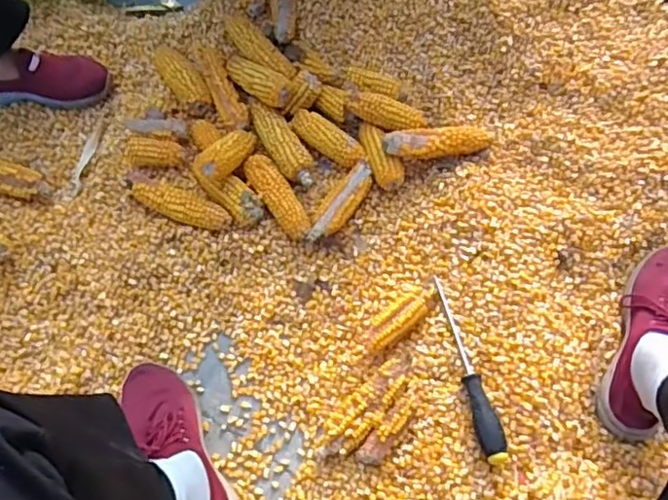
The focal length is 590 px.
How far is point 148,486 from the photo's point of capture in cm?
56.1

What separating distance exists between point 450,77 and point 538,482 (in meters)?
0.605

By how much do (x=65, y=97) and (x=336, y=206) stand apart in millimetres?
484

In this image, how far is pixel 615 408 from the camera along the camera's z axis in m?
0.729

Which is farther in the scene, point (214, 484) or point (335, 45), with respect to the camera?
point (335, 45)

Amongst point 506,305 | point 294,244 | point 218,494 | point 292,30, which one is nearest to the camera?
point 218,494

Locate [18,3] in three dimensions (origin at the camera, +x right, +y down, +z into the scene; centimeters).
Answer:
(-46.4, -36.4, 87.0)

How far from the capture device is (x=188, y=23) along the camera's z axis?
998 millimetres

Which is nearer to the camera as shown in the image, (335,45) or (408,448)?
(408,448)

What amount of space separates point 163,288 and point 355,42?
0.501 metres

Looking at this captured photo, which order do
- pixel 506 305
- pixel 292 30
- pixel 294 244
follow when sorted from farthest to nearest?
pixel 292 30 → pixel 294 244 → pixel 506 305

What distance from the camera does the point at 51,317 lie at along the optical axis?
0.837m

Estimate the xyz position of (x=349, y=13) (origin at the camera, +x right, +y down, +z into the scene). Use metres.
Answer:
(0.025, -0.391, 0.974)

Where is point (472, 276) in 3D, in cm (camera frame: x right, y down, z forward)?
(18.9, 3.6, 80.3)

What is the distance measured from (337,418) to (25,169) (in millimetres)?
577

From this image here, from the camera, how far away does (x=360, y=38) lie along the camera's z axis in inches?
38.06

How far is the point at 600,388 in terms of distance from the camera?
2.483 ft

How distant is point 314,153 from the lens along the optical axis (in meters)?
0.927

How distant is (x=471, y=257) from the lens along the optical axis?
2.677ft

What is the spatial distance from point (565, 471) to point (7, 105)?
97.6 cm

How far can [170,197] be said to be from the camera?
0.840m

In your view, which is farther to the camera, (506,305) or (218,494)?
(506,305)

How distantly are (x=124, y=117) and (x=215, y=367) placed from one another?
16.89 inches
